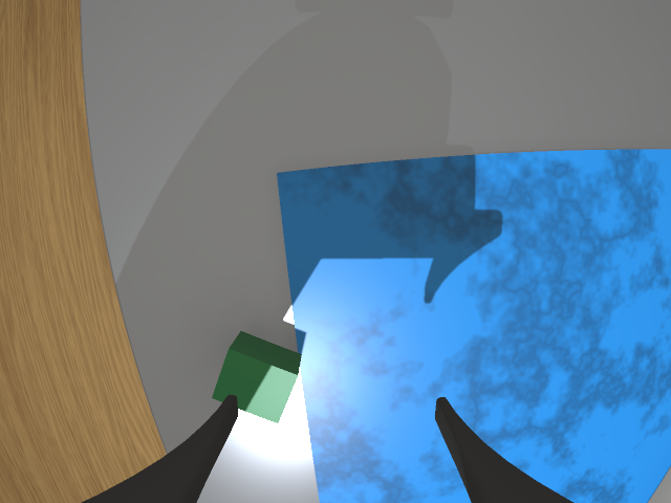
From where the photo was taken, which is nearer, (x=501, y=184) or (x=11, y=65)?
(x=501, y=184)

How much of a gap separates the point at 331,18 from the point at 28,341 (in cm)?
120.7

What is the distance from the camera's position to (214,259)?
19.6 centimetres

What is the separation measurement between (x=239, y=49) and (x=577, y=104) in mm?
177

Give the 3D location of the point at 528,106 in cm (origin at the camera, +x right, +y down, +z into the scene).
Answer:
(9.8, -7.3, 19.1)

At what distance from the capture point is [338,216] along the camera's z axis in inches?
7.58

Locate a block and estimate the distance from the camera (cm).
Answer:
(258,376), 17.2 cm

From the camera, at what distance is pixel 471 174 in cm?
19.2

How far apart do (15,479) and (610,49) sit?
68.25 inches

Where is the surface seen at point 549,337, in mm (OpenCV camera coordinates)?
(113, 45, 201)

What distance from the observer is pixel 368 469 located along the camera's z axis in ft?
0.677

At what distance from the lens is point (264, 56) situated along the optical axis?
0.187 meters

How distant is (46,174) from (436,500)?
3.682 feet

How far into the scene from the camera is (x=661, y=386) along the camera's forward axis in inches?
8.16

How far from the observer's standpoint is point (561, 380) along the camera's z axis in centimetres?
20.4

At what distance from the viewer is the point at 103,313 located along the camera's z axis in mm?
949
